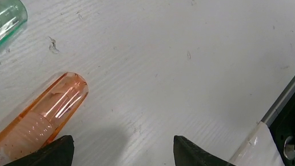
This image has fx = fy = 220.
Operator: Could you estimate how far the orange capped marker at pixel (31, 124) is from the camera?
a) 611 mm
b) 1326 mm
c) 130 mm
d) 282 mm
Robot: c)
Operator: In this wrist-cam shot, is the orange capped marker at pixel (31, 124) on the left or the right side of the fingers?
a) right
b) left
Robot: b)
